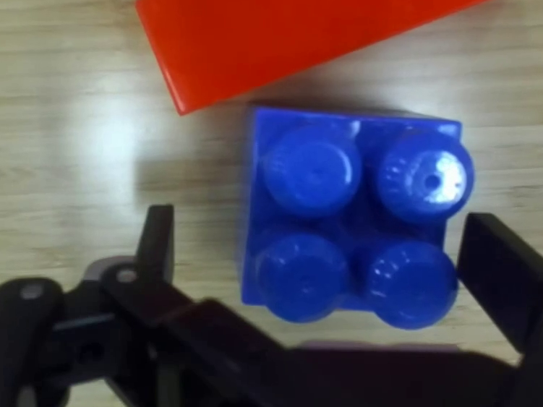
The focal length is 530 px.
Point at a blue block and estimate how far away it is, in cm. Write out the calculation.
Pixel: (361, 178)
Edge pixels: (351, 308), (363, 116)
Apparent size = √((363 − 351)² + (308 − 116)²) = 192 px
Physical size ≈ 5.9 cm
Distance = focal length × physical size / apparent size = 530 × 5.9 / 192 = 16.3 cm
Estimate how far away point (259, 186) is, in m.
0.16
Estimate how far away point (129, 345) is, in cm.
11.5
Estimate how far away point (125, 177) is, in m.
0.20
